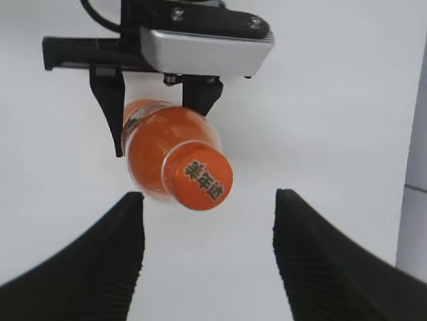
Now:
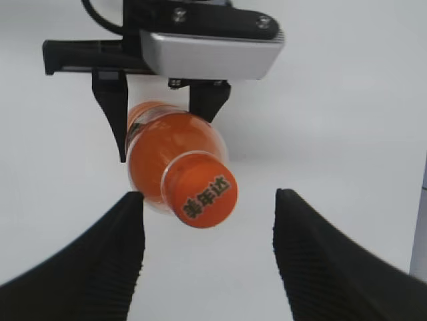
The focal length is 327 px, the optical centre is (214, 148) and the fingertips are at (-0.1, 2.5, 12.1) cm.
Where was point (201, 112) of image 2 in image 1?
[195, 107]
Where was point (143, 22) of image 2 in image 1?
[143, 20]
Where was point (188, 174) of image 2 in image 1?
[185, 161]
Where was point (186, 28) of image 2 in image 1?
[184, 26]
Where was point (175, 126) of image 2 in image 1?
[171, 119]
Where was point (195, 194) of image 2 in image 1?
[193, 178]
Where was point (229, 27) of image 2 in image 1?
[224, 25]
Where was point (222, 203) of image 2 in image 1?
[218, 187]
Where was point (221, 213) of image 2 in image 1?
[218, 196]
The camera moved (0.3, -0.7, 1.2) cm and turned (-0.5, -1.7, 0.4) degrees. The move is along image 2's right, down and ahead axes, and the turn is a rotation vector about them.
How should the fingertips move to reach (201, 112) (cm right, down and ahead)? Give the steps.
Match in image 1: (195, 107)
Lens distortion: small
Without the rotation = (195, 107) rotated by (0.5, 1.7, -0.4) degrees = (204, 104)
Shift in y = 104 - 112 = -8 px, too small to triangulate
Estimated depth ≈ 27.5 cm
Right of the camera = (x - centre x) · depth / focal length = (201 - 214) · 27.5 / 327 = -1.1 cm
Down from the camera = (y - centre y) · depth / focal length = (112 - 148) · 27.5 / 327 = -3.0 cm
From the fingertips = (right, down, depth) - fingertips = (-1.1, -3.0, 27.5) - (-0.1, 2.5, 12.1) = (-1.0, -5.5, 15.4) cm
Between the fingers? no
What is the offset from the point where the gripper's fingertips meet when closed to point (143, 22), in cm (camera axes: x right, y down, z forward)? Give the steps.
Match in image 1: (143, 20)
Lens distortion: small
Without the rotation = (143, 20) rotated by (0.5, 1.7, -0.4) degrees = (152, 18)
Shift in x = 152 - 143 = 9 px, too small to triangulate
Estimated depth ≈ 16.0 cm
Right of the camera = (x - centre x) · depth / focal length = (143 - 214) · 16.0 / 327 = -3.5 cm
Down from the camera = (y - centre y) · depth / focal length = (22 - 148) · 16.0 / 327 = -6.2 cm
From the fingertips = (right, down, depth) - fingertips = (-3.5, -6.2, 16.0) - (-0.1, 2.5, 12.1) = (-3.4, -8.7, 3.9) cm
Between the fingers? no
